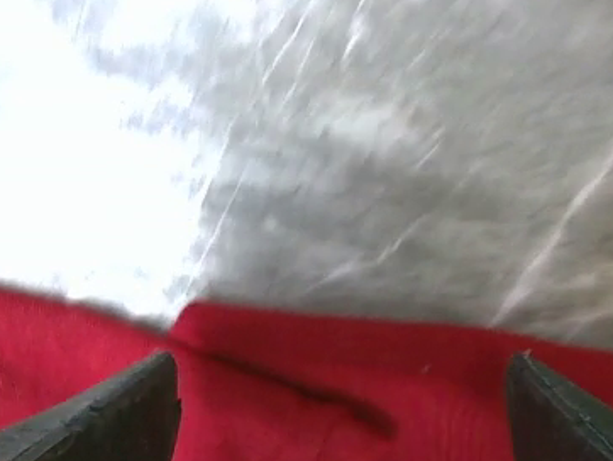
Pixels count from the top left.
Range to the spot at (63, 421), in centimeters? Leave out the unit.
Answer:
10.5
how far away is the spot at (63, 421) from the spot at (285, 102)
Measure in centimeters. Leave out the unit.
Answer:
7.9
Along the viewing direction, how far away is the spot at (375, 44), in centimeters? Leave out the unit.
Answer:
14.3
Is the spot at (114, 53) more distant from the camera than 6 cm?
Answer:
yes
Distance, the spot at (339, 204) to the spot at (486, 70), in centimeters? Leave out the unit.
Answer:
4.4
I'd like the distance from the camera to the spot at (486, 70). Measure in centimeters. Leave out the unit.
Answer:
14.3
